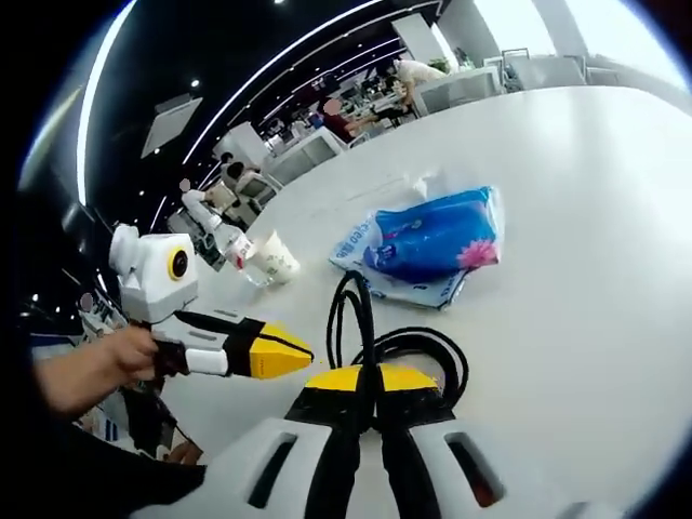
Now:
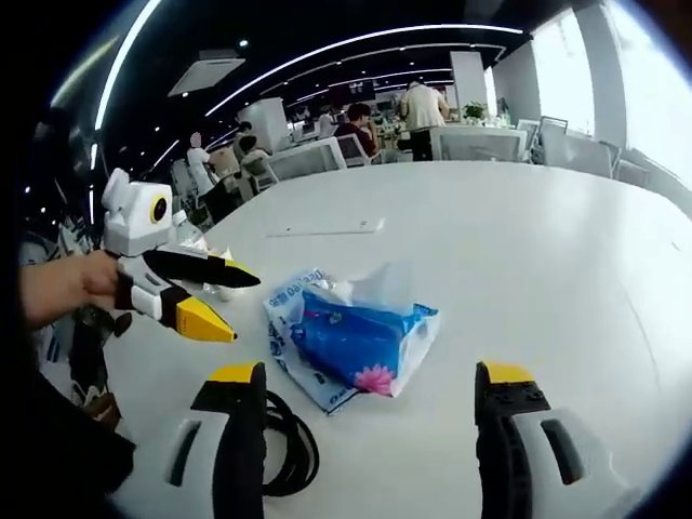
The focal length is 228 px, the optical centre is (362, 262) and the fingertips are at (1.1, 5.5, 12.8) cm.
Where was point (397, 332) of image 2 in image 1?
[480, 203]
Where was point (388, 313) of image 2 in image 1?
[464, 193]
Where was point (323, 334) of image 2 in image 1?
[412, 239]
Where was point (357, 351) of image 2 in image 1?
[451, 237]
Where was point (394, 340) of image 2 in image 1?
[480, 211]
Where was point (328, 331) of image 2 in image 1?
[415, 235]
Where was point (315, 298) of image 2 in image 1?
[393, 213]
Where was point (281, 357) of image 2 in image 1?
[373, 288]
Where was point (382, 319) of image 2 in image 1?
[461, 200]
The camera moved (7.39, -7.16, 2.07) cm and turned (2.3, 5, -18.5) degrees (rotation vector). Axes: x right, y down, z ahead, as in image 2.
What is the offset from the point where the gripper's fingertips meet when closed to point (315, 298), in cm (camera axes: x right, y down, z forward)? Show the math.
Match in image 1: (393, 213)
Lens distortion: small
Without the rotation = (393, 213) rotated by (-2.3, -5, 18.5) degrees = (385, 232)
Parallax in x = 385 - 315 = 70 px
Pixels from centre = 385 - 362 = 23 px
Depth = (focal length × move right - pixels from centre × move ahead) / parallax = (228 × 7.39 - 23 × 2.07) / 70 = (1684.92 - 47.61) / 70 = 1637.31 / 70 = 23.4 cm
Right of the camera ≈ -5.0 cm
Down from the camera ≈ 3.8 cm
Offset = (right, down, depth) - fingertips = (-5.0, 3.8, 23.4) - (1.1, 5.5, 12.8) = (-6.1, -1.7, 10.6) cm
Would closing now pinch that exact spot? no
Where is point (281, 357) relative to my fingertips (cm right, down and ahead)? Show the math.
Match in image 1: (373, 288)
Lens distortion: too large to triangulate
Depth by eye ≈ 24.1 cm
Right of the camera ≈ -9.6 cm
Down from the camera ≈ 11.2 cm
Offset = (right, down, depth) - fingertips = (-9.6, 11.2, 24.1) - (1.1, 5.5, 12.8) = (-10.7, 5.7, 11.3) cm
Would closing now pinch that exact spot? no
